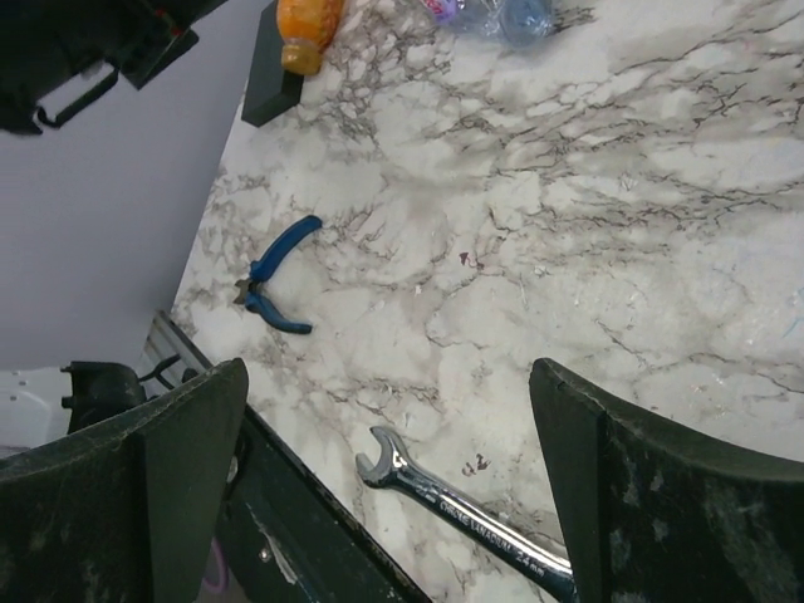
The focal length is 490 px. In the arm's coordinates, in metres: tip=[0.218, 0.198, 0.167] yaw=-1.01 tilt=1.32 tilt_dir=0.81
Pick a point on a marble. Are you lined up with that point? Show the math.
Marble: at (582, 201)
Going straight down, the gripper lands at: (606, 414)
Offset right in the picture ~ 0.006 m (as if seen from straight overhead; perspective puts the point's pixel left of the landing spot)
Offset up in the picture ~ 0.121 m
Picture right, in the arm's axes = (cos(yaw), sin(yaw)) = (cos(-1.01), sin(-1.01)) = (0.532, -0.847)
Picture up, in the arm's axes = (-sin(yaw), cos(yaw)) = (0.847, 0.532)
Move = offset right * picture right + offset up * picture up = 0.006 * (0.532, -0.847) + 0.121 * (0.847, 0.532) = (0.106, 0.059) m
Target = tip + move = (0.218, 0.198) + (0.106, 0.059) = (0.324, 0.257) m
Length of the move = sqrt(0.106**2 + 0.059**2) = 0.121 m
Lined up (within 0.02 m)? 0.121 >= 0.02, so no
